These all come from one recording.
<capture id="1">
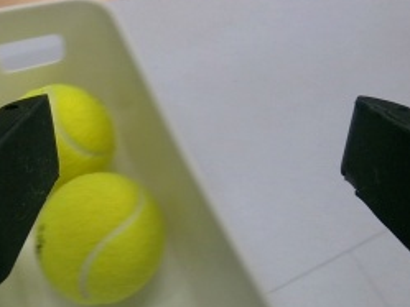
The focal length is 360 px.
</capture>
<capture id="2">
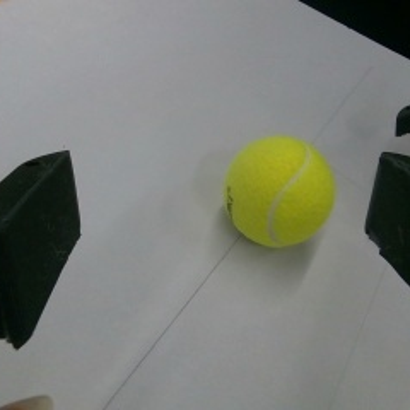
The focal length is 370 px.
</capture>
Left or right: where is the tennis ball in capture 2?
Right
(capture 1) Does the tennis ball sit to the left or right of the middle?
Left
